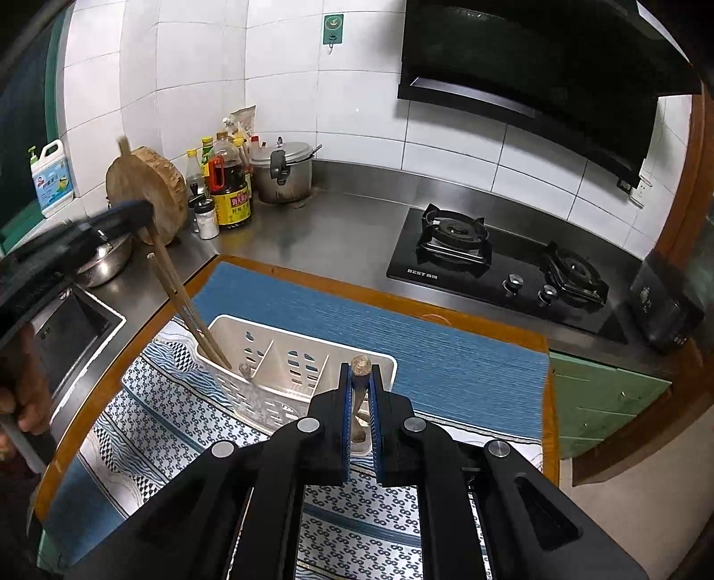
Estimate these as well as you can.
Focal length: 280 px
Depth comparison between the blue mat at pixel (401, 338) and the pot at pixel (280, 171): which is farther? the pot
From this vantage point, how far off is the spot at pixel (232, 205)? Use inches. about 27.3 in
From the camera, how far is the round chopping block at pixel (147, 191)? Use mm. about 532 mm
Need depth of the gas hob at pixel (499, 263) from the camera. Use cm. about 69.9 cm
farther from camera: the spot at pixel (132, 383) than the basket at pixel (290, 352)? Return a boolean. true
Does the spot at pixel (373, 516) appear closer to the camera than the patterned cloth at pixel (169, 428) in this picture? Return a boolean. true
